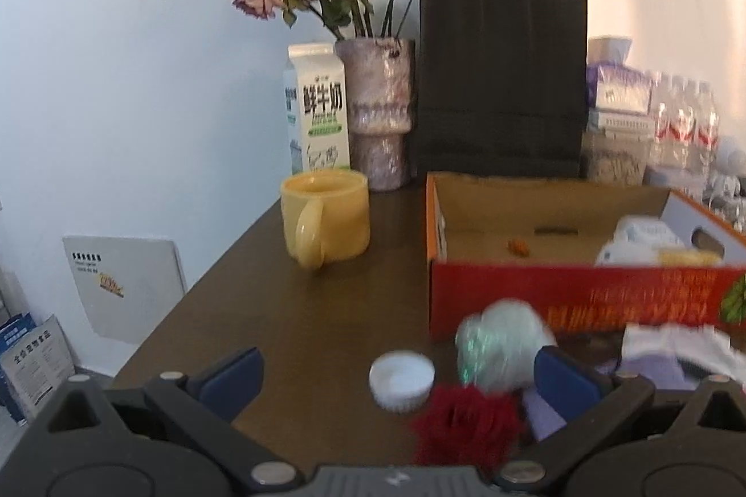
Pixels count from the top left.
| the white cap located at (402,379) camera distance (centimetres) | 27 |
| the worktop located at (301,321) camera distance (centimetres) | 35 |
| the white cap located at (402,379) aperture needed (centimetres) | 4 |
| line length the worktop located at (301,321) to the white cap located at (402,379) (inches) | 5 |
